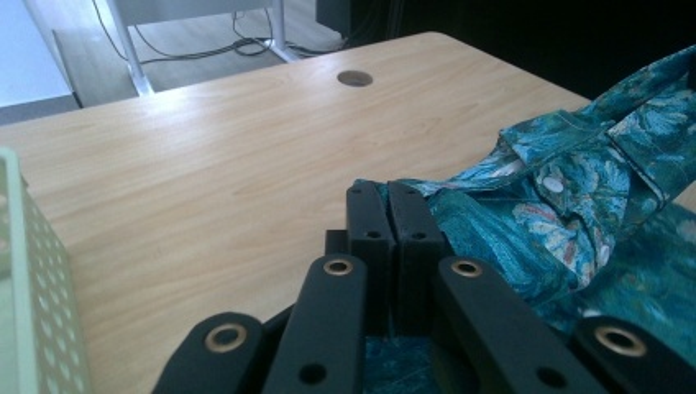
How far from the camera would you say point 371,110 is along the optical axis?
1.394ft

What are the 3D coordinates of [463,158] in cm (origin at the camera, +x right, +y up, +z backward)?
(12.0, 4.0, -36.7)

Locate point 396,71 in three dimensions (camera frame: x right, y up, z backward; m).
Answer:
(0.070, 0.180, -0.510)

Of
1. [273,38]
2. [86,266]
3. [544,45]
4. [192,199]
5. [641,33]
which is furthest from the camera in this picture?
[273,38]

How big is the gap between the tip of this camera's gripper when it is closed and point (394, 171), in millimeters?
237

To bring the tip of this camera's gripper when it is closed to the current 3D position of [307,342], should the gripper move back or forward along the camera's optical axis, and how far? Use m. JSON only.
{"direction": "back", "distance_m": 0.059}

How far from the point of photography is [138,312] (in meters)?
0.225

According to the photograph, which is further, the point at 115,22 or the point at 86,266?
the point at 115,22

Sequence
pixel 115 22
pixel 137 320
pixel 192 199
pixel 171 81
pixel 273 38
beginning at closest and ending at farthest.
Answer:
pixel 137 320 → pixel 192 199 → pixel 115 22 → pixel 171 81 → pixel 273 38

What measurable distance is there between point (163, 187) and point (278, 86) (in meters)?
0.210

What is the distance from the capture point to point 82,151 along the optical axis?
1.103 ft

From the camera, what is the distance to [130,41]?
1.546m

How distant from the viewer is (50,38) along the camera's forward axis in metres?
1.585

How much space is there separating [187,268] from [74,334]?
7.2cm

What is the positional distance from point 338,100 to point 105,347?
0.335m

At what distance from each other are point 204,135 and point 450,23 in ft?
4.381

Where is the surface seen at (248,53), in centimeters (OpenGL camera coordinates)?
(-55.8, 81.2, -200.6)

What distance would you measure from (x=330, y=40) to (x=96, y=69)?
4.216 feet

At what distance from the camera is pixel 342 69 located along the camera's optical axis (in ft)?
1.643

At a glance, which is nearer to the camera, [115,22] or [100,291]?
[100,291]

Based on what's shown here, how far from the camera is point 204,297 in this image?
236 millimetres

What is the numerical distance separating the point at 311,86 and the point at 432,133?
0.171 metres

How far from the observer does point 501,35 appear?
123.8 centimetres

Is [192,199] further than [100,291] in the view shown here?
Yes

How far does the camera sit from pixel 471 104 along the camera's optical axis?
1.492 ft

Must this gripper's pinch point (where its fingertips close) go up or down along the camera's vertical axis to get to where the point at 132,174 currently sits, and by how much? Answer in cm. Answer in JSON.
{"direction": "up", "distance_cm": 2.7}

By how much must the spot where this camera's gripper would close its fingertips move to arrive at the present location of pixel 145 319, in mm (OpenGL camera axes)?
(-137, -70, -109)
